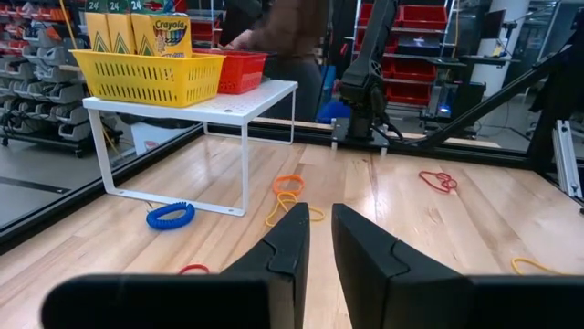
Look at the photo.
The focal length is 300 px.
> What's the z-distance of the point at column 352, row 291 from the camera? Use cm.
8.0 cm
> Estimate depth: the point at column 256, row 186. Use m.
0.472 m
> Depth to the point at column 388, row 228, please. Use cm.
38.6 cm
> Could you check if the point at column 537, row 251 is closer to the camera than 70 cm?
yep
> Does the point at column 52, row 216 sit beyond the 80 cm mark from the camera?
nope
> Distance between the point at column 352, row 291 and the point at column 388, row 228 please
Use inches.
12.9 in
